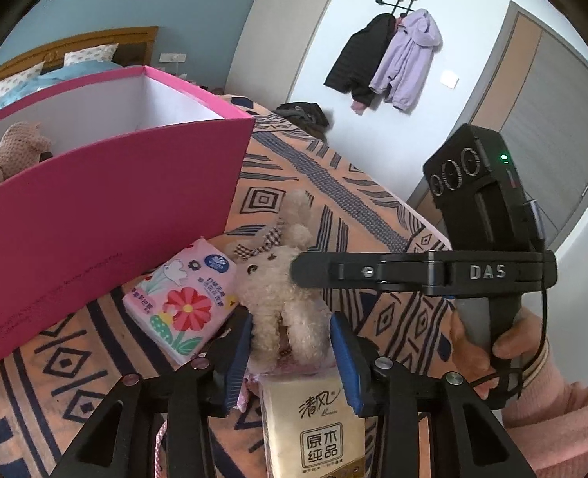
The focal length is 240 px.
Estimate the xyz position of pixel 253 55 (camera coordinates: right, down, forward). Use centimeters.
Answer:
(-35.6, -163.0, 165.8)

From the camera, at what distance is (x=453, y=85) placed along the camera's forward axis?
906 mm

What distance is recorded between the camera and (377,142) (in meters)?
1.349

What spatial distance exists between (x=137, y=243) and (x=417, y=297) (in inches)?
10.28

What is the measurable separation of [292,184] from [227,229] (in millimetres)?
124

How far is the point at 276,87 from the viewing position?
165.6 centimetres

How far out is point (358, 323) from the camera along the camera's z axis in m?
0.186

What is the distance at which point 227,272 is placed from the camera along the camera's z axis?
14.8 cm

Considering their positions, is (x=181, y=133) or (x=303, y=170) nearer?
(x=181, y=133)

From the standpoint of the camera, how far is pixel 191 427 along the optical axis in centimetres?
4.3

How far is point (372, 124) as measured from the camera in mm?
1326

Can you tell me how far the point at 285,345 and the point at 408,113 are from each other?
146.2 centimetres

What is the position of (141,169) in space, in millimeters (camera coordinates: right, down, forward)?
(-76, -36, 100)

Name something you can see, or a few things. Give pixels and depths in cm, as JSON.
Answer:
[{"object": "pink box", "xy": [108, 216], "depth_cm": 9.8}, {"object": "cream plush bunny", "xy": [280, 294], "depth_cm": 11.5}, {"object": "bed", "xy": [370, 200], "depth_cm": 35.5}]

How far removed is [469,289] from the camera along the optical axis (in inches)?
3.28

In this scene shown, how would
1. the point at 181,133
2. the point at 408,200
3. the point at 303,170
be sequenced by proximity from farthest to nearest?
1. the point at 408,200
2. the point at 303,170
3. the point at 181,133

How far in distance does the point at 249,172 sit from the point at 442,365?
0.304 metres
